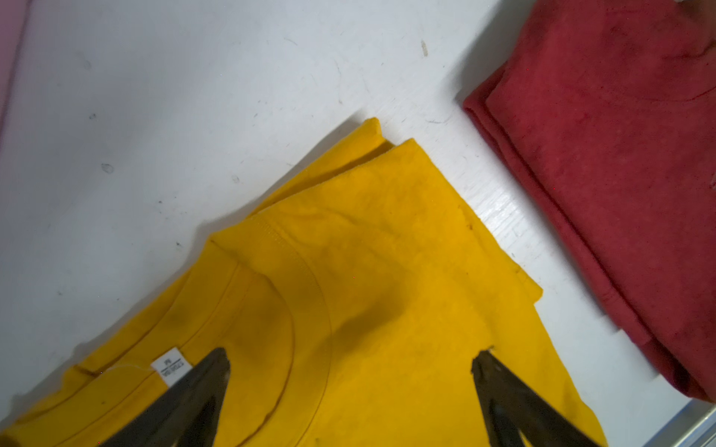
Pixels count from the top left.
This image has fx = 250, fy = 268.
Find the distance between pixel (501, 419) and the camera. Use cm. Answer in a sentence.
Seen from the camera, pixel (501, 419) lies at a depth of 8.3 cm.
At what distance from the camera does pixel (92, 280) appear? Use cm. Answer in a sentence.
In this image, the depth of pixel (92, 280) is roughly 12.6 cm.
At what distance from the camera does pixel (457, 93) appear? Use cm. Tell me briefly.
Along the camera's viewing axis, pixel (457, 93) is 13.4 cm out.
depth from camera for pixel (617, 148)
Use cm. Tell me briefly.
The depth of pixel (617, 148) is 13.1 cm.
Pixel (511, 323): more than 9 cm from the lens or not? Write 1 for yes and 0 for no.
1
